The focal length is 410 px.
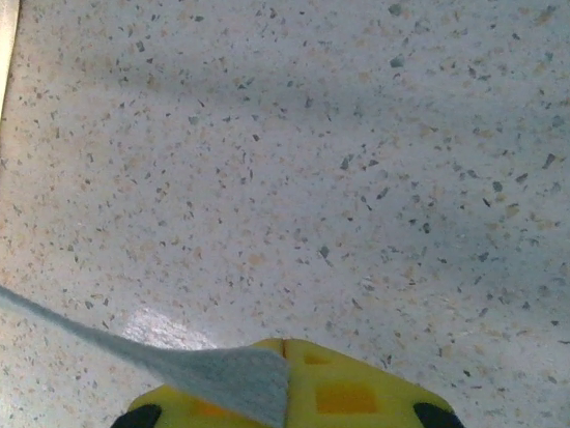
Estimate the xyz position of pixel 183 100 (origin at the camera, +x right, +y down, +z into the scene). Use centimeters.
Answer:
(-4.0, -4.5, 15.9)

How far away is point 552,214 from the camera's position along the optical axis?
0.398ft

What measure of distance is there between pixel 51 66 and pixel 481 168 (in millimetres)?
183

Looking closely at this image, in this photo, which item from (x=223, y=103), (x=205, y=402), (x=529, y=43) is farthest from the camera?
(x=223, y=103)

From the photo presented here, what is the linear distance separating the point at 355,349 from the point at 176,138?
0.344 ft

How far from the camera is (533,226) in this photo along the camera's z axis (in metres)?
0.123

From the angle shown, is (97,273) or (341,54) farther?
(97,273)

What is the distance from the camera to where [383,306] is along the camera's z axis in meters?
0.138

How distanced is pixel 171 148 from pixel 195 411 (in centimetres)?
11.8

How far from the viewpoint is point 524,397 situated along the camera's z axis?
126 mm

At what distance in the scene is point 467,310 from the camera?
130mm

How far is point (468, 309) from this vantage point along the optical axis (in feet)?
0.426

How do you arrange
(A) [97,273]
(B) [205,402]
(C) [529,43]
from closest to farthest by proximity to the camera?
1. (B) [205,402]
2. (C) [529,43]
3. (A) [97,273]

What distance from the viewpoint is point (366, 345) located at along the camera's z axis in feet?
0.462

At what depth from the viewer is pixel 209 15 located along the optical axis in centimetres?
15.4

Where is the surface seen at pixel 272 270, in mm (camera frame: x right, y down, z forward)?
(-5, 21, 151)

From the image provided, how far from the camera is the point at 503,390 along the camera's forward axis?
12.8 centimetres

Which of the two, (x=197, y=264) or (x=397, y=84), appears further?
(x=197, y=264)

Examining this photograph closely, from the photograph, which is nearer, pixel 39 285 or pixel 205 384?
pixel 205 384

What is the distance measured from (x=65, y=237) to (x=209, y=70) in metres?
0.100

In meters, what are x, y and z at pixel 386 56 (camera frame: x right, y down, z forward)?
(0.034, -0.052, 0.134)

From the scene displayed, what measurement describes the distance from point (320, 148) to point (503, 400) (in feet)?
0.329

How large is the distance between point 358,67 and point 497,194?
61 millimetres
